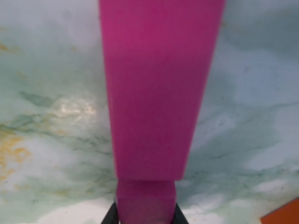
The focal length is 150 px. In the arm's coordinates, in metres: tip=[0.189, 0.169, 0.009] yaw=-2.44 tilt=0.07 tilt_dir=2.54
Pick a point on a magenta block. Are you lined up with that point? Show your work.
Magenta block: at (145, 214)
Spot straight below the gripper: (140, 211)
Gap right in the image ≈ 0.002 m
Gap up in the image ≈ 0.017 m (measured parallel to the ground, though from here the point appears below the landing spot)
Image right, in the arm's axes = (cos(yaw), sin(yaw)) = (cos(-2.44), sin(-2.44)) = (-0.764, -0.645)
Image up, in the arm's axes = (-sin(yaw), cos(yaw)) = (0.645, -0.764)
Move = gap right × image right + gap up × image up = 0.002 × (-0.764, -0.645) + 0.017 × (0.645, -0.764) = (0.009, -0.014) m
Target = tip + move = (0.189, 0.169) + (0.009, -0.014) = (0.198, 0.155) m
Length of the move = √(0.009² + (-0.014)²) = 0.017 m
Lined up (within 0.02 m)? 0.017 < 0.02, so yes
